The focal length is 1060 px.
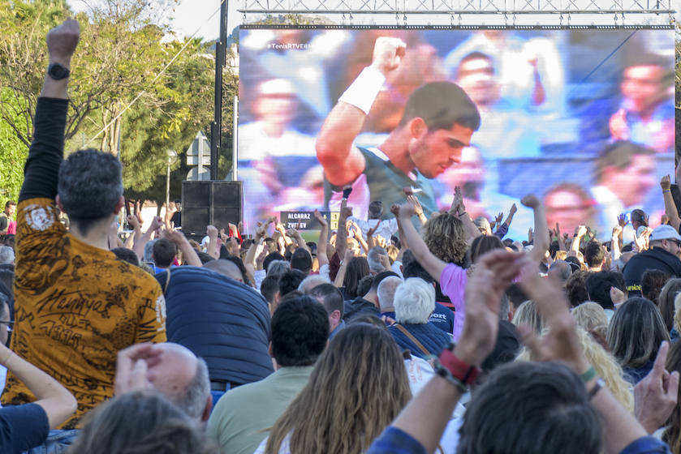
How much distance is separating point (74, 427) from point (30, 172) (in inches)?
33.8

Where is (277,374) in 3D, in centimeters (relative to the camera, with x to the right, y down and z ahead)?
(-22, 52, 377)

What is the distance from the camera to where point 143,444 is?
162cm

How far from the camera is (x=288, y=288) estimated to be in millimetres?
6693

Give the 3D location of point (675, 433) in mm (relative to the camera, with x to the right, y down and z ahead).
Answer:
(1055, 650, 3323)

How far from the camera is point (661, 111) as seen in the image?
71.6 ft

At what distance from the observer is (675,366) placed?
3386 millimetres

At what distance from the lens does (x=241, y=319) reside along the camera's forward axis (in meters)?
4.94

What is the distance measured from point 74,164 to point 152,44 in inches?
926

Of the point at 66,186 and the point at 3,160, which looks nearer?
the point at 66,186

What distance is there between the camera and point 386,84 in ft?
72.5

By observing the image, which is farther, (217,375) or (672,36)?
(672,36)

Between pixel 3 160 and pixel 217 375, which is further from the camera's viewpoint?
pixel 3 160

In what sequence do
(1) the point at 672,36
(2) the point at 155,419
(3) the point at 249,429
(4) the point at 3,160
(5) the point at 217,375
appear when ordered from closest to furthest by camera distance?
(2) the point at 155,419
(3) the point at 249,429
(5) the point at 217,375
(1) the point at 672,36
(4) the point at 3,160

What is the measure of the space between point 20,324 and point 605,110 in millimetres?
19750

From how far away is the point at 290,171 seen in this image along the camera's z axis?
2202 centimetres

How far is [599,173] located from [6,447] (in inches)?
774

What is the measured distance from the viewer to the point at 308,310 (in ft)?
12.3

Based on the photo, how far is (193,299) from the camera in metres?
4.83

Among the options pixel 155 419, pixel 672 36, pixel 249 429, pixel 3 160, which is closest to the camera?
pixel 155 419

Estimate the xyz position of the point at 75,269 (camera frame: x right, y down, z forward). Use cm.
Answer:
(-80, 13, 324)

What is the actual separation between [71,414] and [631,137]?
19.9 meters

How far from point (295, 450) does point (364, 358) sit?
0.32 metres
